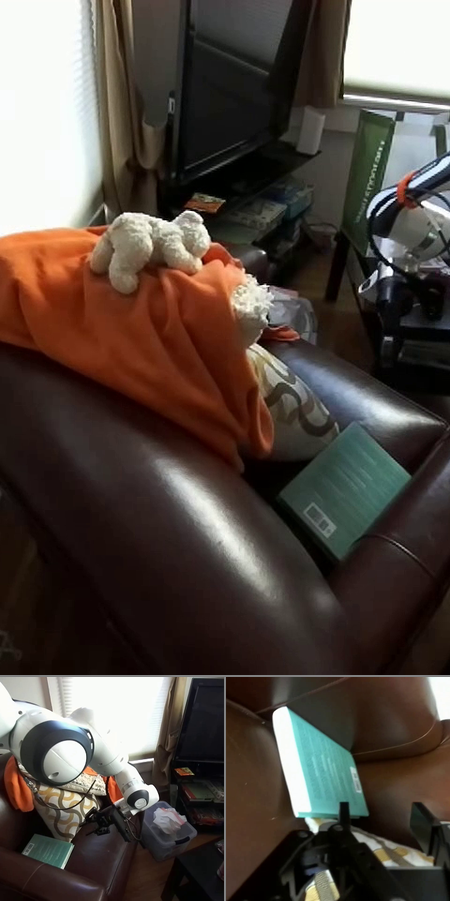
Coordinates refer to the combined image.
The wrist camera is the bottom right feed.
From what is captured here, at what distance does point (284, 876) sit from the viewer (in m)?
0.09

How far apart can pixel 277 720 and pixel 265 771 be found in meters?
0.09

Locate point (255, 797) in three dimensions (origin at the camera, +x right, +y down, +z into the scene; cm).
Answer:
(-9.7, 1.0, 26.8)

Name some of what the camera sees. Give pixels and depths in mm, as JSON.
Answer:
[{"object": "book", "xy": [326, 767], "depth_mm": 384}]

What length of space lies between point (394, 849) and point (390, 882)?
1.000ft

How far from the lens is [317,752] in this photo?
0.37 metres

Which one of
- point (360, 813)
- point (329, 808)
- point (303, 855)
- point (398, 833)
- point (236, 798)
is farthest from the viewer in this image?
point (398, 833)

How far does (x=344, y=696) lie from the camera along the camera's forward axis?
30.6 cm

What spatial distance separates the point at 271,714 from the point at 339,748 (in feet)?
0.58

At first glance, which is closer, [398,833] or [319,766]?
[319,766]

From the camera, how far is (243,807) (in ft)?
0.83

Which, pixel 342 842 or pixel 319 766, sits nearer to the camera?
pixel 342 842

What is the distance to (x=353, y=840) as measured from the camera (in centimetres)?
11.0

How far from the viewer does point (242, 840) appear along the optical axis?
24.8 centimetres

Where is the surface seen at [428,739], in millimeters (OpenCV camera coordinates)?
(208, -115, 524)

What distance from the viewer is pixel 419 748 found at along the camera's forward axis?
0.55 meters

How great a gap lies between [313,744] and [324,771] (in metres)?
0.05

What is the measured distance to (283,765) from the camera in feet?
1.05
